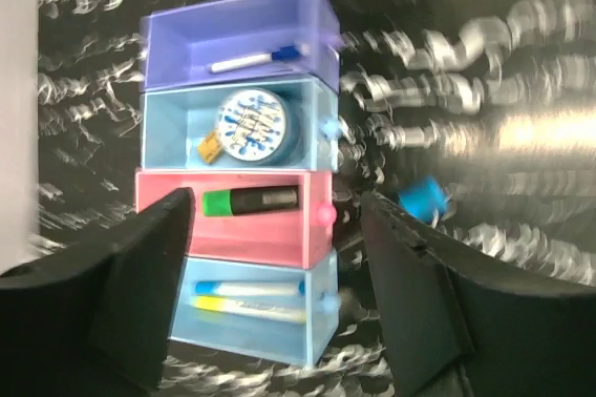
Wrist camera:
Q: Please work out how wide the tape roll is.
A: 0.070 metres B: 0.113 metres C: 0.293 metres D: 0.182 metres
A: A: 0.070 metres
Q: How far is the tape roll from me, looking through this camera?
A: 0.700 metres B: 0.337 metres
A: B: 0.337 metres
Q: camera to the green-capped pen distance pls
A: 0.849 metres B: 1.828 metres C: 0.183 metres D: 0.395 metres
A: D: 0.395 metres
